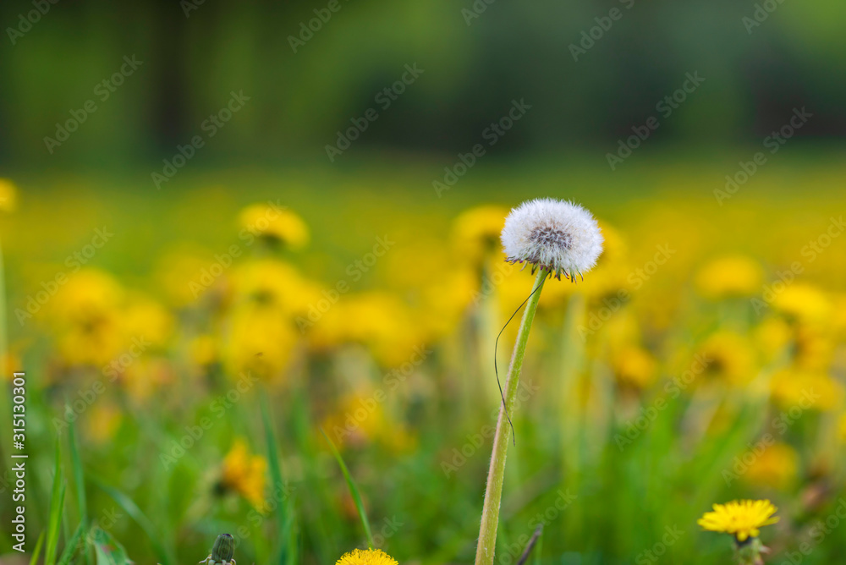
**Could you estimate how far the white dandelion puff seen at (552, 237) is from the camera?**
45.8 cm

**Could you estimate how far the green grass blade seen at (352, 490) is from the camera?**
51.5 cm

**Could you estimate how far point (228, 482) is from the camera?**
63.2 cm

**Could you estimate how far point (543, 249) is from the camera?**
45.6 cm

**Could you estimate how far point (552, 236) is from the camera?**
45.9 cm

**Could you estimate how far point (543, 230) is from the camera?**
46.0 cm

